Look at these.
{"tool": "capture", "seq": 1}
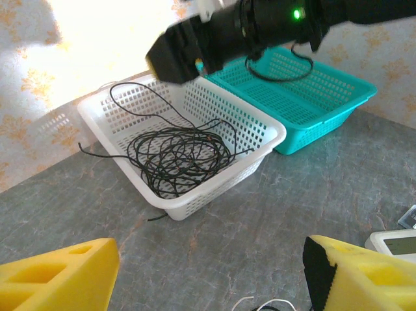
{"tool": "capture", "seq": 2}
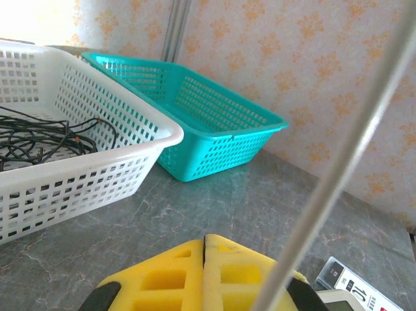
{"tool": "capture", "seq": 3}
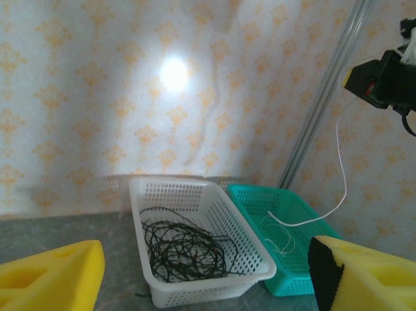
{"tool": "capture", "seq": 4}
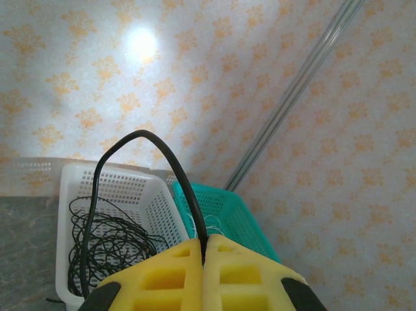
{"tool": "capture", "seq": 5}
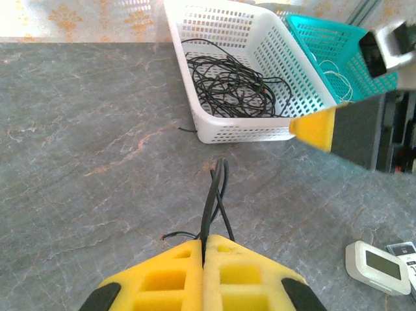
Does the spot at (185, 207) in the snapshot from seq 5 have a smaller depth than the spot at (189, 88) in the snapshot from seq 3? yes
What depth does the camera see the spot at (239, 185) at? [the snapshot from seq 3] 79.8 centimetres
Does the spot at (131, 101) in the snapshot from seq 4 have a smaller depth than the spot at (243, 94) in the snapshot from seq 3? yes
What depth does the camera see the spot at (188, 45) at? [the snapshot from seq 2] 71.6 centimetres
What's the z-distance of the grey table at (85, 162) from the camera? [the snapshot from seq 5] 38.1 centimetres
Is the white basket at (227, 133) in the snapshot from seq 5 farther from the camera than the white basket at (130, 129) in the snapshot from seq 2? yes
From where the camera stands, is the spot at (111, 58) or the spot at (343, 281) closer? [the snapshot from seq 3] the spot at (343, 281)
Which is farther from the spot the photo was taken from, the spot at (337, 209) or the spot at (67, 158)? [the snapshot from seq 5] the spot at (337, 209)
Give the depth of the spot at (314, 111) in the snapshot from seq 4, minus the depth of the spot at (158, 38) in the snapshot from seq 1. 51.4 centimetres
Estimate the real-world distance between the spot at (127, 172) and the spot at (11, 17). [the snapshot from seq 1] 30.9 centimetres
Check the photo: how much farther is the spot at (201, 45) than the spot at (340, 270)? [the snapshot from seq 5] 21.1 centimetres
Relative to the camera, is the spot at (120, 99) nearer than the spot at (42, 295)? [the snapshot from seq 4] no
